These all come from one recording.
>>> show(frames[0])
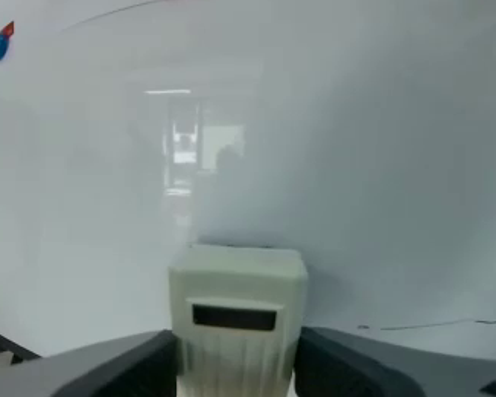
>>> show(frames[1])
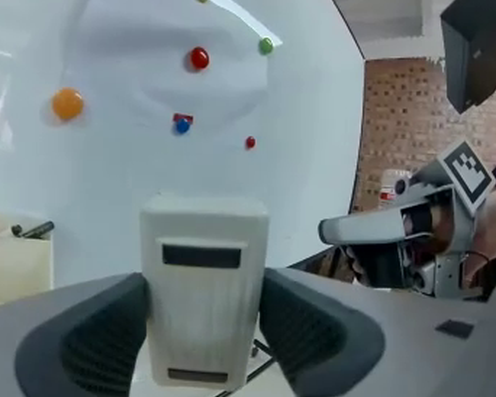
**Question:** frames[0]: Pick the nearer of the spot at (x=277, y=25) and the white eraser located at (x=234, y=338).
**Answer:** The white eraser located at (x=234, y=338), it seems.

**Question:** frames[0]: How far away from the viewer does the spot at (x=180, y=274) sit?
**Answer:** Maybe 7.5 cm.

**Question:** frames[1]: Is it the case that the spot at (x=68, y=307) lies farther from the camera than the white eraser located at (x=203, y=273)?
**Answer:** No.

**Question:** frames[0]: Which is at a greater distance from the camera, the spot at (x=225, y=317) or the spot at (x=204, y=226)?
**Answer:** The spot at (x=204, y=226), by depth.

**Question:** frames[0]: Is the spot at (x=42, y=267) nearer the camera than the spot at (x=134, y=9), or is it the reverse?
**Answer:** Going with the spot at (x=134, y=9).

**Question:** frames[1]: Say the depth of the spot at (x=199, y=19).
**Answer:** The camera is 25.9 cm from the spot at (x=199, y=19).

